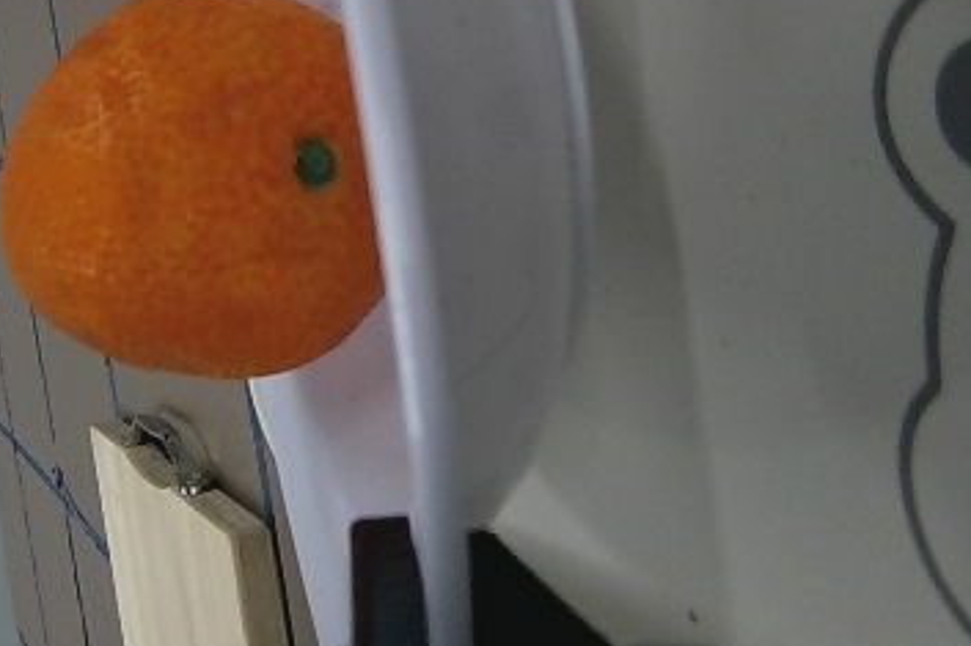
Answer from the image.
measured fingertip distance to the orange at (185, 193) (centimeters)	6.1
